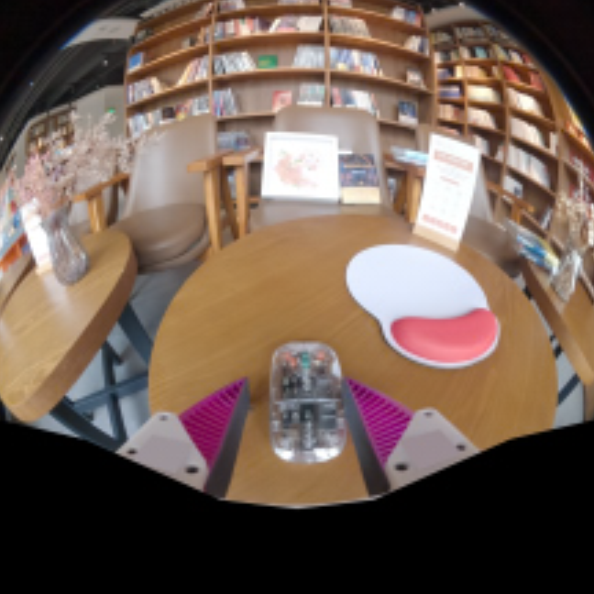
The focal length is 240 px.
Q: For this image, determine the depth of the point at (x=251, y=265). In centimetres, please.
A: Roughly 35.7cm
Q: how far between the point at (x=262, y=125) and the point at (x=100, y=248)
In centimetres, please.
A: Roughly 183.7cm
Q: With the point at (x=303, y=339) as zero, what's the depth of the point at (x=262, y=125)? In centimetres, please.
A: Roughly 140.0cm
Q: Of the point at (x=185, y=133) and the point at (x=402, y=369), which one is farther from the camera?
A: The point at (x=185, y=133)
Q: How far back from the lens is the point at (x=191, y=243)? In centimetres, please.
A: Roughly 71.2cm
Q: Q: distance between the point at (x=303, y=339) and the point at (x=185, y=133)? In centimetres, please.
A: Roughly 108.9cm
